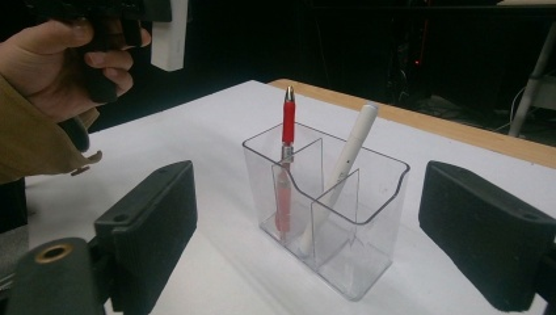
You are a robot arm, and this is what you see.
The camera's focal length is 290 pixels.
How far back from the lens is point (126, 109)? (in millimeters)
The depth is 978 millimeters.
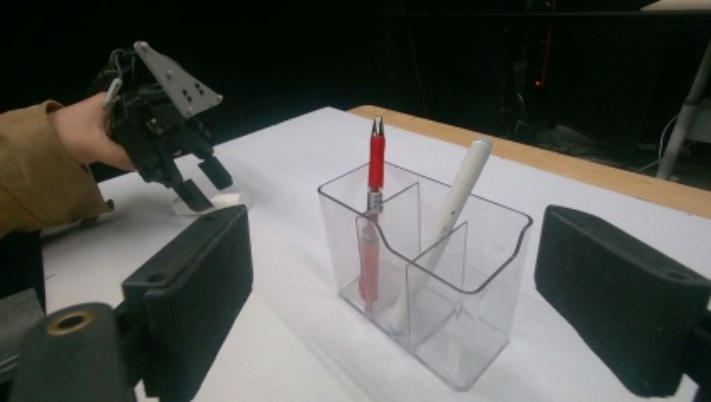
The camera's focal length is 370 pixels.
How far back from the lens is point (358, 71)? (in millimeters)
The depth is 1505 millimeters.
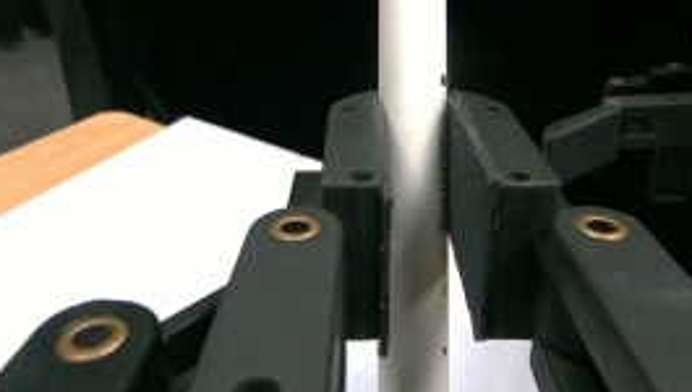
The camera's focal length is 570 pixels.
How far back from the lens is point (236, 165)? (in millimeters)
The depth is 491 millimeters.
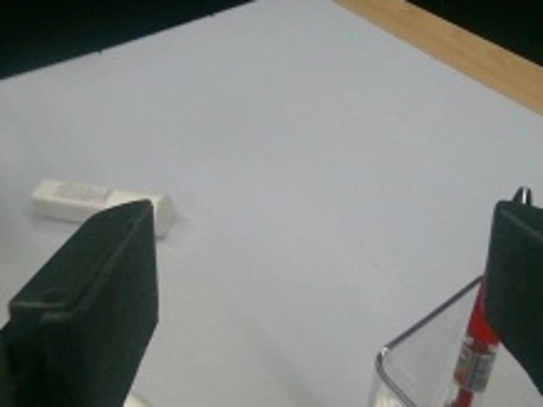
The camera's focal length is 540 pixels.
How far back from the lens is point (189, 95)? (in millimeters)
The depth is 463 millimeters.
